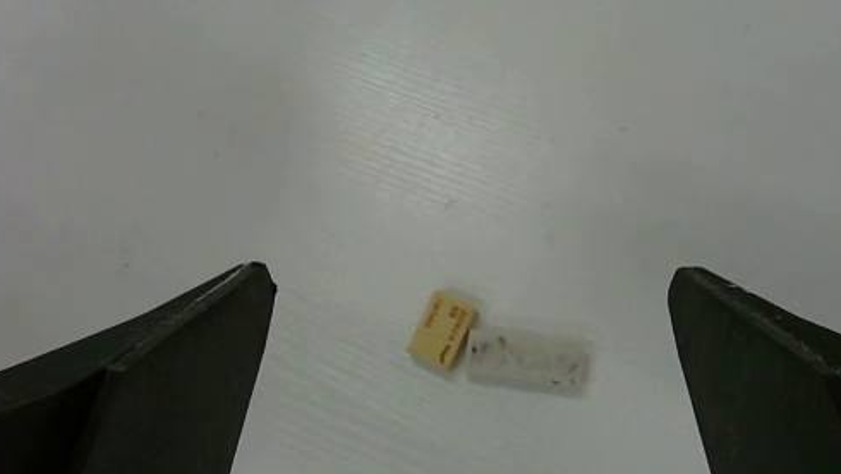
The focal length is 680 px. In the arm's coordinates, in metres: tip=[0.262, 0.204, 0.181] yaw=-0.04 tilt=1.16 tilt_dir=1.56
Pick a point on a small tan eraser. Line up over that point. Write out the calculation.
Small tan eraser: pixel (443, 330)
Spot straight below the gripper: (497, 340)
Gap right in the image ≈ -0.025 m
Gap up in the image ≈ 0.004 m
Image right, in the arm's axes = (cos(yaw), sin(yaw)) = (cos(-0.04), sin(-0.04)) = (0.999, -0.040)
Image up, in the arm's axes = (-sin(yaw), cos(yaw)) = (0.040, 0.999)
Move = gap right × image right + gap up × image up = -0.025 × (0.999, -0.040) + 0.004 × (0.040, 0.999) = (-0.025, 0.005) m
Target = tip + move = (0.262, 0.204) + (-0.025, 0.005) = (0.237, 0.209) m
Length of the move = √((-0.025)² + 0.005²) = 0.025 m
Lined up to begin with (within 0.02 m)? 0.025 ≥ 0.02, so no
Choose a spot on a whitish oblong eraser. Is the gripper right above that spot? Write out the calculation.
Whitish oblong eraser: pixel (527, 361)
Spot straight below the gripper: (497, 340)
Gap right in the image ≈ 0.013 m
Gap up in the image ≈ -0.009 m
Image right, in the arm's axes = (cos(yaw), sin(yaw)) = (cos(-0.04), sin(-0.04)) = (0.999, -0.040)
Image up, in the arm's axes = (-sin(yaw), cos(yaw)) = (0.040, 0.999)
Move = gap right × image right + gap up × image up = 0.013 × (0.999, -0.040) + (-0.009) × (0.040, 0.999) = (0.013, -0.010) m
Target = tip + move = (0.262, 0.204) + (0.013, -0.010) = (0.275, 0.194) m
Length of the move = √(0.013² + (-0.010)²) = 0.016 m
Lined up (within 0.02 m)? 0.016 < 0.02, so yes
